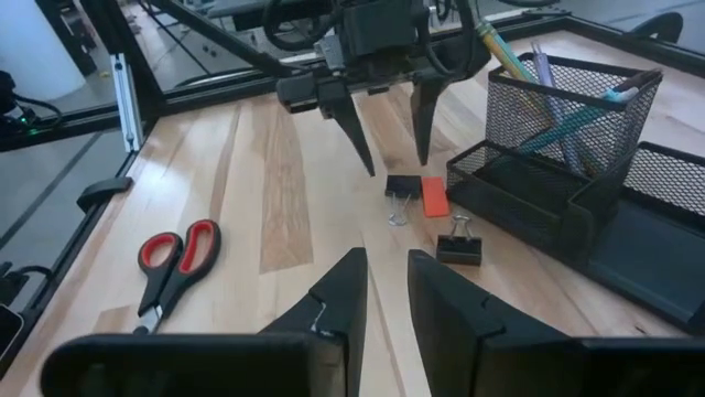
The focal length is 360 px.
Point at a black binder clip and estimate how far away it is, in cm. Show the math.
Pixel: (458, 249)
Opposite edges: (439, 238), (481, 240)
Size in pixels = sqrt((481 - 439)^2 + (240 - 238)^2) = 42 px
Physical size ≈ 3.1 cm
Depth = focal length * physical size / size in pixels = 360 * 3.1 / 42 = 26.6 cm
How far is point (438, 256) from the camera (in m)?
0.269
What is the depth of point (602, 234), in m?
0.268
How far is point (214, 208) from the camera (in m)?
0.372
